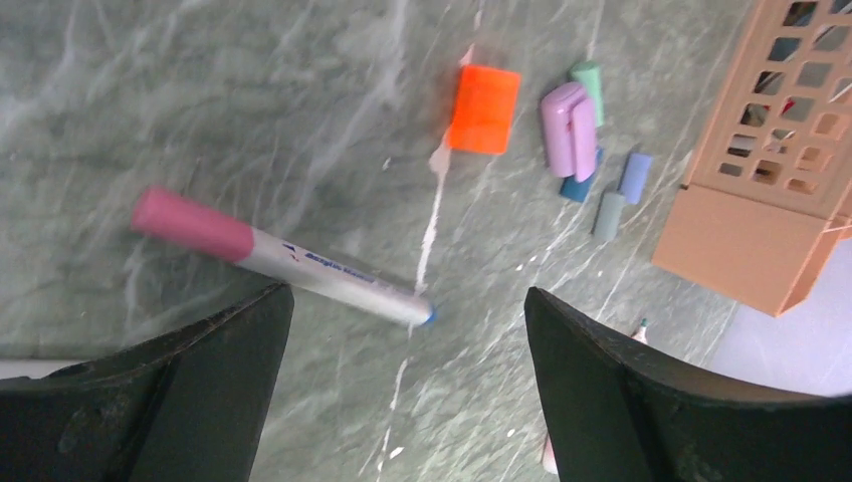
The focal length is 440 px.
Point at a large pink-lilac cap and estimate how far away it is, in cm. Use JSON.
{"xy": [170, 218], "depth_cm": 11.8}
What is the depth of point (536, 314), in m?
0.133
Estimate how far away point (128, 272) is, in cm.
12.3
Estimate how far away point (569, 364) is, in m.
0.104
